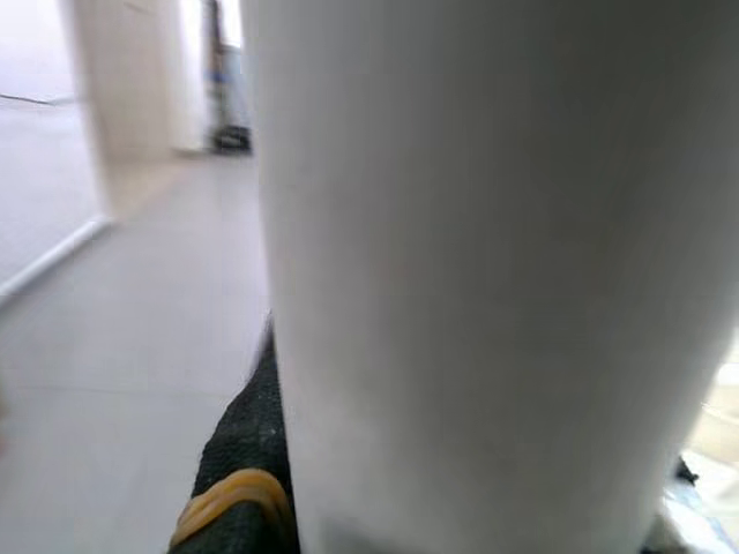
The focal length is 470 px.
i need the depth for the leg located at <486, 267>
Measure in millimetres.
51 millimetres
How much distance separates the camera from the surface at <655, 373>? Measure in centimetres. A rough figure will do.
6 centimetres
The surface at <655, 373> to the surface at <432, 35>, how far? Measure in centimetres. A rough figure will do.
5 centimetres
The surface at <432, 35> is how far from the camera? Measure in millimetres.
44 millimetres
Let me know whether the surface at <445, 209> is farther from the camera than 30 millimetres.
Yes
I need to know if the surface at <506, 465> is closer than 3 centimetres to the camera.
No
